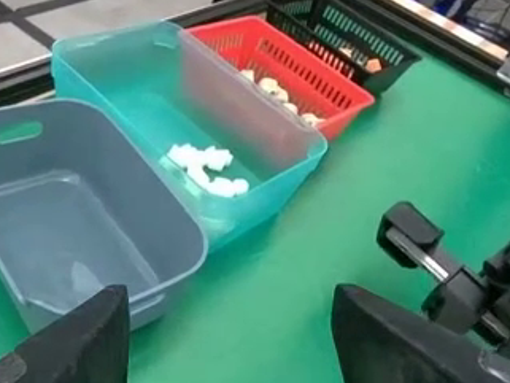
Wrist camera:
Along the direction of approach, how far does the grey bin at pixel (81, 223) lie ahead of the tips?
Looking down the gripper's axis, the fingertips are behind the grey bin at pixel (81, 223) by 22.7 cm.
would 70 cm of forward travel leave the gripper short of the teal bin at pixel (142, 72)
nope
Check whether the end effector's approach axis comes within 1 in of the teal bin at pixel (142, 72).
nope
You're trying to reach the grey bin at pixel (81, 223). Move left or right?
The grey bin at pixel (81, 223) is positioned to the gripper's left.
